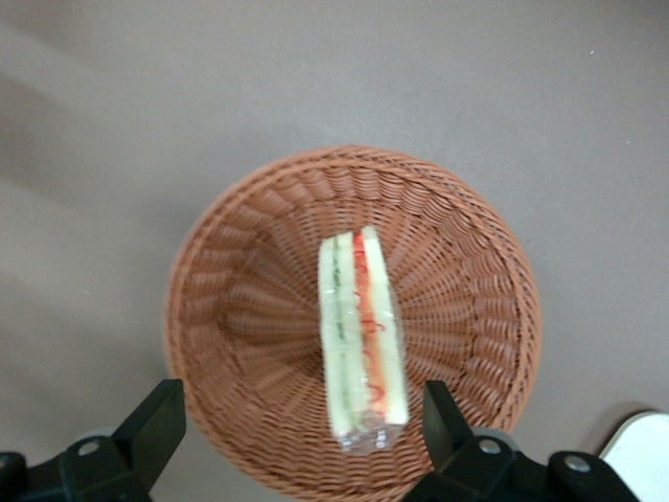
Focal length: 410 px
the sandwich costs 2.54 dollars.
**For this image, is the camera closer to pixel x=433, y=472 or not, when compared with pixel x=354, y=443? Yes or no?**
yes

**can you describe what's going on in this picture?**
a wrapped sandwich with green and reddish-orange fillings is lying in a round woven basket on a plain grey surface. black gripper fingers show at the bottom of the view, and part of a whitish object pokes in at the lower right.

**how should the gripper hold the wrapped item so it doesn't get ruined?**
gently, without squeezing it

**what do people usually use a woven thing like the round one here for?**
it's normally used for holding or serving things like bread, fruit or snacks.

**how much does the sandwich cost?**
the sandwich costs 2.54 dollars.

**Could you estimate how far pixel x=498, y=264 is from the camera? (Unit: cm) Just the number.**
30.5

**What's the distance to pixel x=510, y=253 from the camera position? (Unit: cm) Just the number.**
29.5

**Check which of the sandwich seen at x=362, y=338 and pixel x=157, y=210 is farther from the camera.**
pixel x=157, y=210

